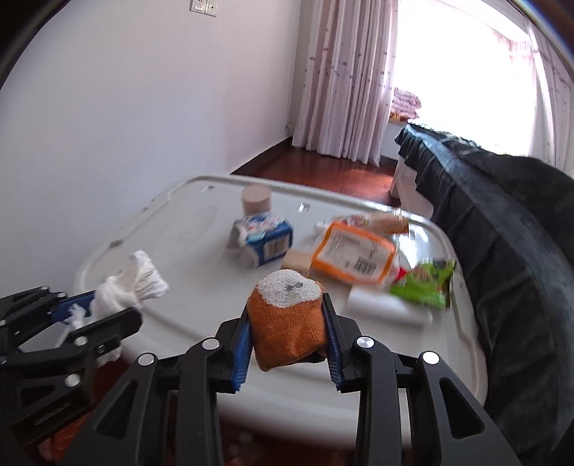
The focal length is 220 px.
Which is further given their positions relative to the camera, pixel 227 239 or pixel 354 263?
pixel 227 239

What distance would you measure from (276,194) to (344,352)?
42.6 cm

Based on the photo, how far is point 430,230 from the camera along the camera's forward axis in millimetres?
418

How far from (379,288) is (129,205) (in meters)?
0.740

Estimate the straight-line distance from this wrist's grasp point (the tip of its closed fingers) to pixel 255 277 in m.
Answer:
0.170

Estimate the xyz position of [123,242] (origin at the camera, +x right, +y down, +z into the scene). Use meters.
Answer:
(-0.298, -0.012, 0.315)

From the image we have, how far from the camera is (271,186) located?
484 millimetres

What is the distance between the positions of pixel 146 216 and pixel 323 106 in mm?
1745

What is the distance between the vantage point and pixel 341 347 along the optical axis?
0.256 feet

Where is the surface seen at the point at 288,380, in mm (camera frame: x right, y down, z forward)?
(-1, 131, 193)

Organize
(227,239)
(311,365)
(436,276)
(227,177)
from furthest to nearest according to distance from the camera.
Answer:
(227,177), (227,239), (436,276), (311,365)

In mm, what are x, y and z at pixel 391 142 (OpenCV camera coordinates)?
(937, -971, 1697)

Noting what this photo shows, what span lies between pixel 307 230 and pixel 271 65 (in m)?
1.406

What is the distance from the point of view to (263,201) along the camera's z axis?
1.032 feet

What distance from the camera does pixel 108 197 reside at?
484mm

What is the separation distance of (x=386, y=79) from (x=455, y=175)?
4.943 feet

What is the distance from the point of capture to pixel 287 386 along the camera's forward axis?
0.187 m

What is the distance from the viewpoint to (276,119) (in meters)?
1.504

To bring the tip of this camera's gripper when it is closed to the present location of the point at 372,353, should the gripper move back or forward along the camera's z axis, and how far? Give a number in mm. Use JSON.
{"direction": "back", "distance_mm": 59}

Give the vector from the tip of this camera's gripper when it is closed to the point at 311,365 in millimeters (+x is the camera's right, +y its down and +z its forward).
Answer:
(22, 84, 76)

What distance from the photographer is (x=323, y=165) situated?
5.405ft

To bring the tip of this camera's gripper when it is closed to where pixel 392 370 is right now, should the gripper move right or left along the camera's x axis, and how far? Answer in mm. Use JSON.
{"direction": "right", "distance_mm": 34}

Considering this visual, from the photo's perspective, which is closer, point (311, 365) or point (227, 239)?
point (311, 365)

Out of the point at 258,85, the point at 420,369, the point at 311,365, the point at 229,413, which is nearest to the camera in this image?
the point at 420,369

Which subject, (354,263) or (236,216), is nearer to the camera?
(354,263)

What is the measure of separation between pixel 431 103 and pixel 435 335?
2.193 m

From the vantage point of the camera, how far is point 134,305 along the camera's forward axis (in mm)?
110
